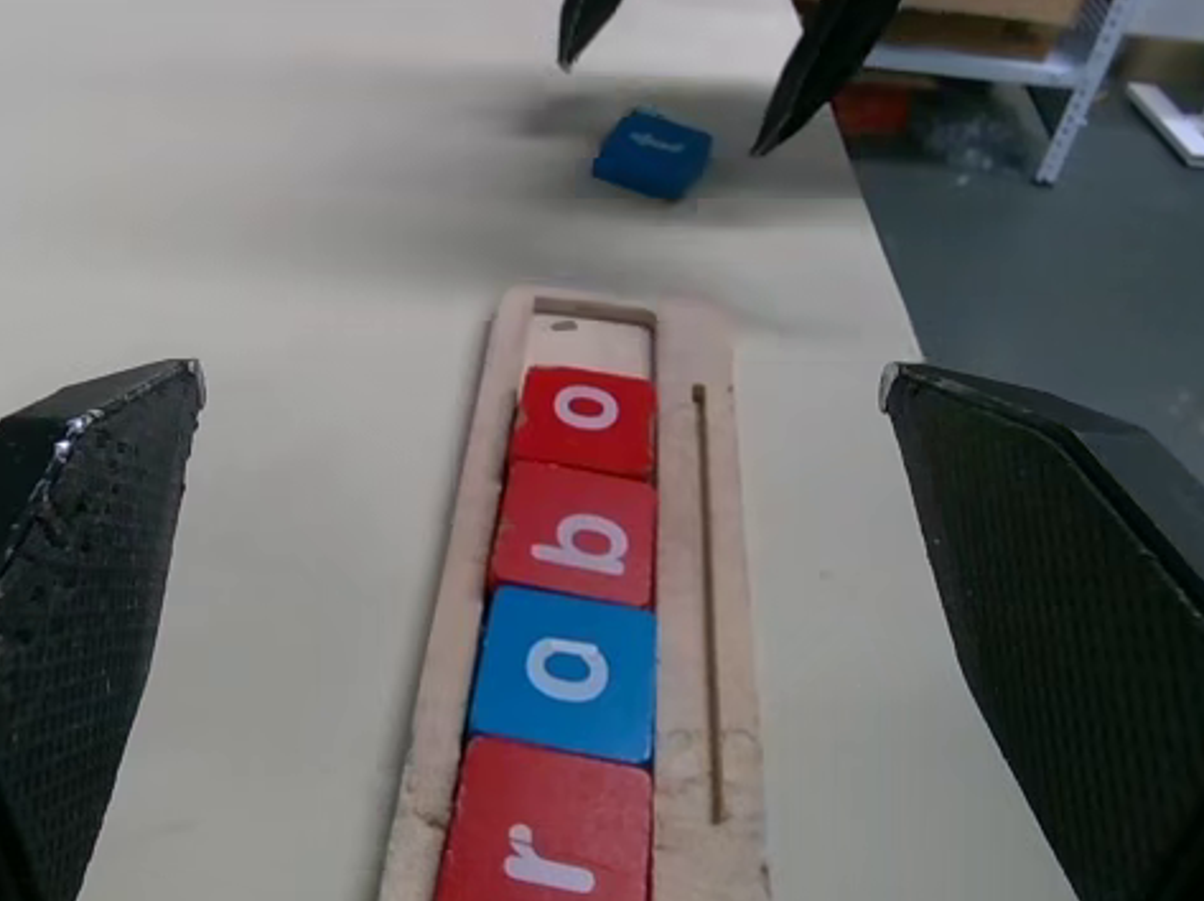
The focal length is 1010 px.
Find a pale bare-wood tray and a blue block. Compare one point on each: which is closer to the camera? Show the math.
Pale bare-wood tray: at (711, 879), depth ≈ 16.0 cm
Blue block: at (568, 665), depth ≈ 18.2 cm
Comparison: 16.0 < 18.2
Closer: pale bare-wood tray
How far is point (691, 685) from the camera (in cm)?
18.7
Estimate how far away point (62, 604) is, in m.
0.069
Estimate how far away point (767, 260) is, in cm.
30.3
